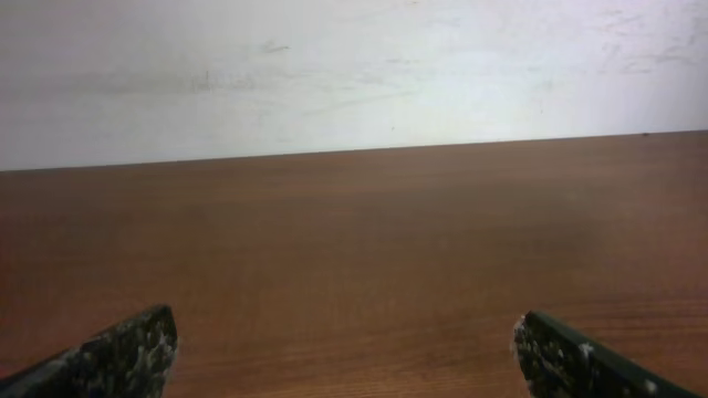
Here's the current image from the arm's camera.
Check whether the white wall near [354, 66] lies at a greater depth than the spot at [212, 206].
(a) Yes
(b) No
a
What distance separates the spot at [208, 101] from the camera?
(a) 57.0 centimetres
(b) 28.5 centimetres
a
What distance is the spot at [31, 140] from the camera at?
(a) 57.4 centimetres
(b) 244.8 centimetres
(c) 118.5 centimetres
a
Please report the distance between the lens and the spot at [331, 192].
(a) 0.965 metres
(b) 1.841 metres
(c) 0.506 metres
c
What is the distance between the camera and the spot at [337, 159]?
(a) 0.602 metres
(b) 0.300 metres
a
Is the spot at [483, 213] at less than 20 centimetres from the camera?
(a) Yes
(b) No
b
